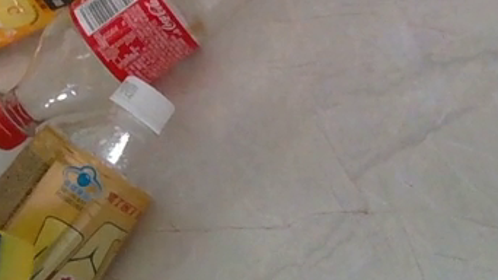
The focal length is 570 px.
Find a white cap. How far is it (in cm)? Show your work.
Location: (136, 95)
Opposite edges: (119, 84), (167, 120)
Span in pixels = √((167 − 119)² + (120 − 84)²) = 60 px
Actual span ≈ 3.0 cm
Depth = focal length × actual span ÷ span in pixels = 570 × 3.0 ÷ 60 = 28.5 cm
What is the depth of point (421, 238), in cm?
24.4
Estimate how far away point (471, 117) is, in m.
0.263
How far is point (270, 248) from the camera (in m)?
0.266
